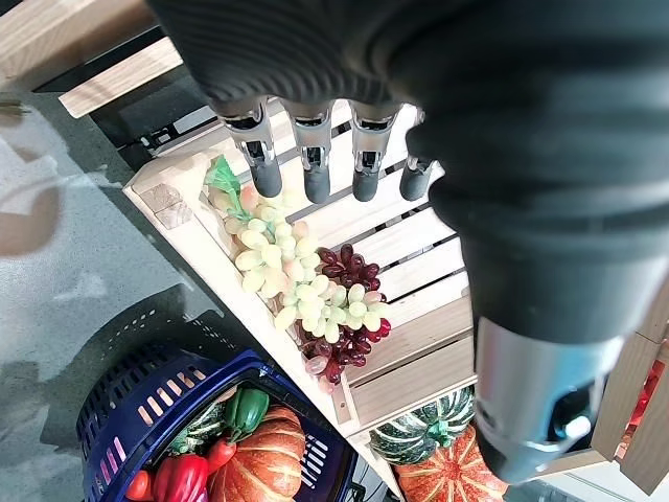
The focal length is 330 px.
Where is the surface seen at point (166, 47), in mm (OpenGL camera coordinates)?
(-111, 144, -210)

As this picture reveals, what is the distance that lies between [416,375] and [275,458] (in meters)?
0.31

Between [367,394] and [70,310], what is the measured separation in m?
0.55

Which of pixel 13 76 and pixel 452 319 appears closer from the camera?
pixel 13 76

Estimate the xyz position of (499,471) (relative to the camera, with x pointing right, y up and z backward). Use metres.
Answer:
(0.038, -0.047, -0.079)

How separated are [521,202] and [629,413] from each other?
702mm

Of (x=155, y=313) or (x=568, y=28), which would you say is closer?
(x=568, y=28)

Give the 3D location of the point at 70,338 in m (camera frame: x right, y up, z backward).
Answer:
(-0.488, -0.119, -0.597)

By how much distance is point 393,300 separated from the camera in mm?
542

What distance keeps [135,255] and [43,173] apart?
0.19 meters

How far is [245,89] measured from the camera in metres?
0.08

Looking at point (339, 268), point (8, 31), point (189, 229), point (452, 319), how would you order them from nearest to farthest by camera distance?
point (8, 31)
point (189, 229)
point (339, 268)
point (452, 319)

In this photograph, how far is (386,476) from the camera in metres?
0.66

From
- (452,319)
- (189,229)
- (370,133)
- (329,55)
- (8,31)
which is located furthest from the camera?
(452,319)

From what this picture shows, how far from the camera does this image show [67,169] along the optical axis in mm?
554

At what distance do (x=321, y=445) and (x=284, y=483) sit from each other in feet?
0.44

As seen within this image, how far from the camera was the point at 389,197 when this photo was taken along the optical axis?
41.8cm

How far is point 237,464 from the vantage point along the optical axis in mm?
604

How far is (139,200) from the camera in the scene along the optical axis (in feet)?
0.78

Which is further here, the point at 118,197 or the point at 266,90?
the point at 118,197

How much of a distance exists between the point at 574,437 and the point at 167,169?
269 mm

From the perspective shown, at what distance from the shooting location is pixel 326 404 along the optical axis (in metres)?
0.46

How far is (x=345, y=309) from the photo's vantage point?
42.4cm
